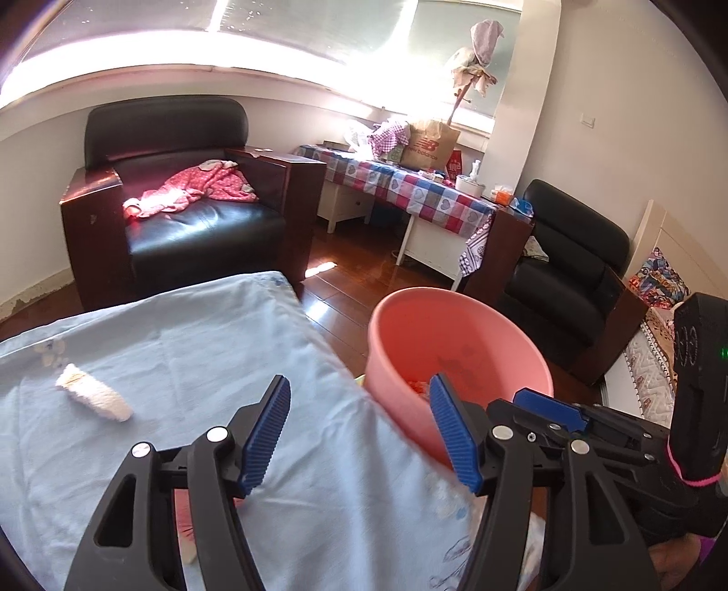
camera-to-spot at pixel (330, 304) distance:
46.1 inches
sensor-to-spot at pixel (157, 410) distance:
7.0 inches
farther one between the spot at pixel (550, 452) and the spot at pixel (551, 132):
the spot at pixel (551, 132)
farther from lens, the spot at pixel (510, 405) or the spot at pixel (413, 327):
the spot at pixel (413, 327)
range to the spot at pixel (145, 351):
8.5 inches
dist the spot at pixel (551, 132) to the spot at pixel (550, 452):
81.6 inches
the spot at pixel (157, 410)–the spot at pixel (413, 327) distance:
12.5 inches
